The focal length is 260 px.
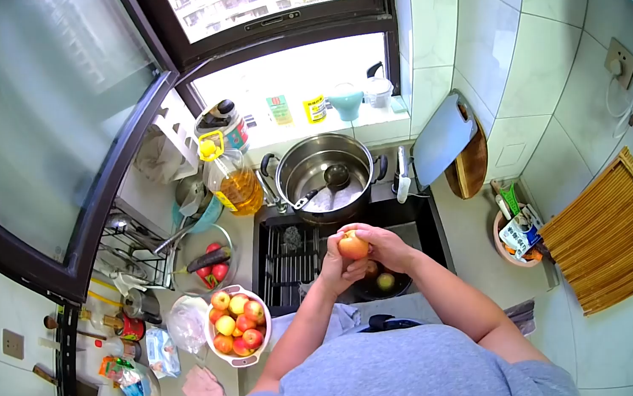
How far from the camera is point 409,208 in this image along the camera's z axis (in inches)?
40.73

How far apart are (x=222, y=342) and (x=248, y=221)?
0.46m

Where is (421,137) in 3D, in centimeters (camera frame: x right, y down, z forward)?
(39.7, -22.7, 90.6)

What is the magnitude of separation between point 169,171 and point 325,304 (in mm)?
672

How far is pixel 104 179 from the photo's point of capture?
428 mm

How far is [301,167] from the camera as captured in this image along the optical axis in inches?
35.96

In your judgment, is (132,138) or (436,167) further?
(436,167)

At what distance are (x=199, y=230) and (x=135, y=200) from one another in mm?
273

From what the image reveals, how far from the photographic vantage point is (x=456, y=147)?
0.70 metres

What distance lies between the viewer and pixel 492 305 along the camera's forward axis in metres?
0.34

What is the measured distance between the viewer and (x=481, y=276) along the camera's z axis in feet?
2.38

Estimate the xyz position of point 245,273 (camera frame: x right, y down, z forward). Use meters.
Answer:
(-0.246, 0.263, 0.857)

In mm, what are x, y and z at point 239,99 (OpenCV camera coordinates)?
(-267, -346, 837)

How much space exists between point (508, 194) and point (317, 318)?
72.3cm

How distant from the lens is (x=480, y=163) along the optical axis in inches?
25.24

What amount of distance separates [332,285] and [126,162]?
53.9 centimetres

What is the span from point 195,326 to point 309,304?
1.534ft

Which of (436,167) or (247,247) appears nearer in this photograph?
(436,167)

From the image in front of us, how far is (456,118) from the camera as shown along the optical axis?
70.0cm

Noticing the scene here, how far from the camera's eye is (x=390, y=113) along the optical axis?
0.89 metres

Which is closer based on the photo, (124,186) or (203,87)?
(124,186)

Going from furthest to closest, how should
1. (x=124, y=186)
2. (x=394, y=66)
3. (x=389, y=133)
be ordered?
1. (x=389, y=133)
2. (x=394, y=66)
3. (x=124, y=186)

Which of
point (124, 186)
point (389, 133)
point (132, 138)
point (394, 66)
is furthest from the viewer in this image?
point (389, 133)
